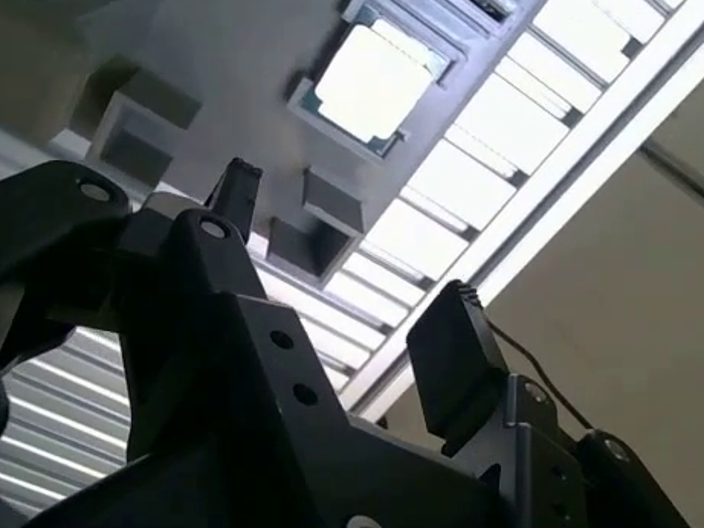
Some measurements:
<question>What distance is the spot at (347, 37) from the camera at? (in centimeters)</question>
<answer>26.2 cm.</answer>
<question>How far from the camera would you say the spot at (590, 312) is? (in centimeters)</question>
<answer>141.0 cm.</answer>
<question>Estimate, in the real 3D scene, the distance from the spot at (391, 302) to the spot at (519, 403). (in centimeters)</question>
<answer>24.9 cm.</answer>
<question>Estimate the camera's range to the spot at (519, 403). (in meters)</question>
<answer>0.113 m.</answer>
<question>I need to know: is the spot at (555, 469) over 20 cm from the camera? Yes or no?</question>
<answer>No.</answer>
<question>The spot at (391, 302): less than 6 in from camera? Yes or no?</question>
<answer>No.</answer>
